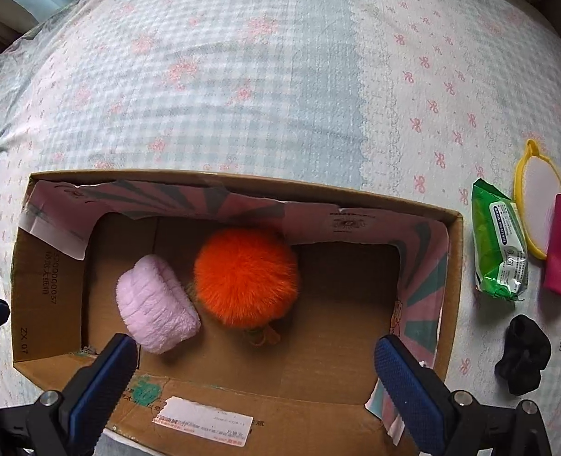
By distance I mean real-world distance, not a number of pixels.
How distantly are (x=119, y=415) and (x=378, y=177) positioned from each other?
0.918 ft

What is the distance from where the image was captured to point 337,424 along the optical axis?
0.166 metres

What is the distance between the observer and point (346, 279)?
0.218 metres

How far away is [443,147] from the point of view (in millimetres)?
233

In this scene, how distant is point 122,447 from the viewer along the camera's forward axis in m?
0.207

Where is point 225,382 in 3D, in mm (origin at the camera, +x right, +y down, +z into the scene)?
(-46, 134, 215)

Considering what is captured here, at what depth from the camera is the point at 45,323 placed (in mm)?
179

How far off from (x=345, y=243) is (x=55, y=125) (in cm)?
42.8

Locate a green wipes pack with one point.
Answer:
[500,241]

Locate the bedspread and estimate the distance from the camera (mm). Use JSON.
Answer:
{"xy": [253, 83], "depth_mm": 264}

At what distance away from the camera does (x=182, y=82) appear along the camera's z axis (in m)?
0.276

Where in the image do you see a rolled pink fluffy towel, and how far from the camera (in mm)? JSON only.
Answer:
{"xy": [156, 311], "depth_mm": 192}

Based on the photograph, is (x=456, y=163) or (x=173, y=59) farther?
(x=173, y=59)

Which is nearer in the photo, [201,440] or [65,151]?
[201,440]

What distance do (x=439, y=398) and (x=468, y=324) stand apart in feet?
0.606

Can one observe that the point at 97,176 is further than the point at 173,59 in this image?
No

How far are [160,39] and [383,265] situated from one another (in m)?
0.384

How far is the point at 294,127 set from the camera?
25.1 centimetres

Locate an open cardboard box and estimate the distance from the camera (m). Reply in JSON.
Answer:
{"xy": [298, 439], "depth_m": 0.148}

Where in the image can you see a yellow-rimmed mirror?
(536, 201)

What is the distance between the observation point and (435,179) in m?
0.229

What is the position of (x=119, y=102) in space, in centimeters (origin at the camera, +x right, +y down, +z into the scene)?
(-19.4, -16.4, 28.4)

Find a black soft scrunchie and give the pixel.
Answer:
[524, 358]
